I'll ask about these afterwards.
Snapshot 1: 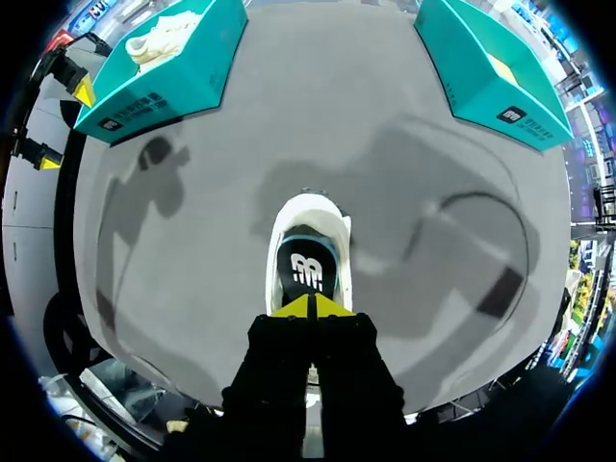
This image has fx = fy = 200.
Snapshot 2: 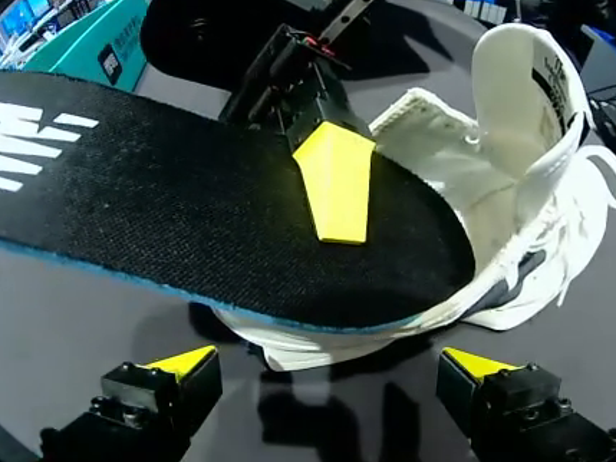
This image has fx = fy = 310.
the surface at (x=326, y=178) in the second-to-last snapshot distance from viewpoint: 27.3 cm
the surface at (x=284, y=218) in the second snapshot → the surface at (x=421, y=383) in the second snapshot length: 14.3 cm
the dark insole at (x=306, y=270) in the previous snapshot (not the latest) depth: 19.3 cm
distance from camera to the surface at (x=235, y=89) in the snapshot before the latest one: 28.4 cm
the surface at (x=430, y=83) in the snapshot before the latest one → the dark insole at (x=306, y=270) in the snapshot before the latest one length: 38.3 cm
